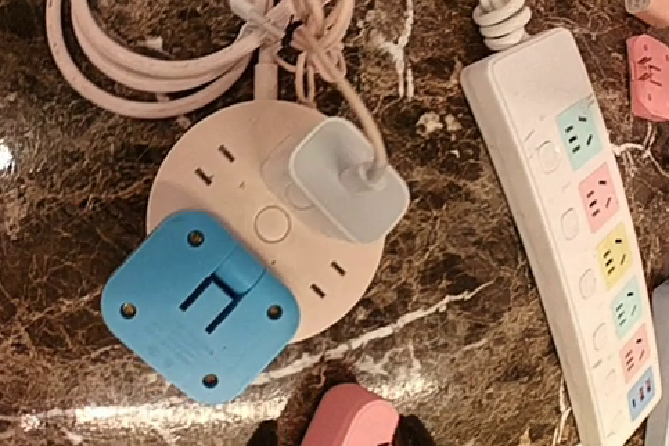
Question: For someone standing across from the camera and looking straight back at it, is the blue plug to the left or right of the white adapter?
Answer: Right.

Question: If the wrist rolled 180 degrees so the camera is upside down, would the blue plug show up to the left or right of the white adapter?
Answer: Right.

Question: Discarding the one that sits higher in the picture, which of the white adapter or the blue plug is kept?
Answer: The blue plug.

